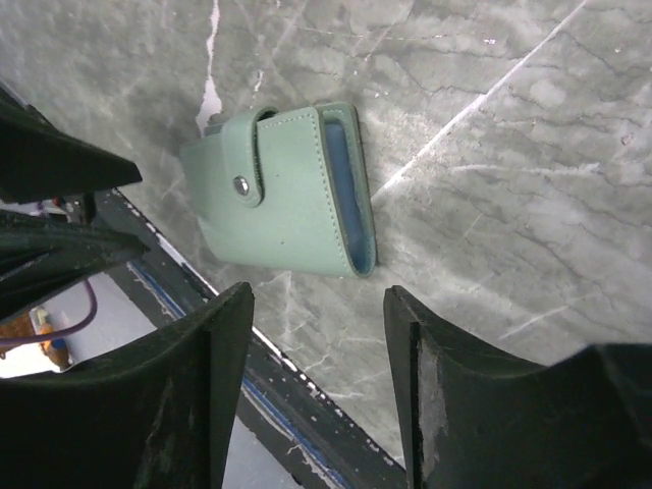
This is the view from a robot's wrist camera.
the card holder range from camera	7.0 in
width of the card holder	3.1 in
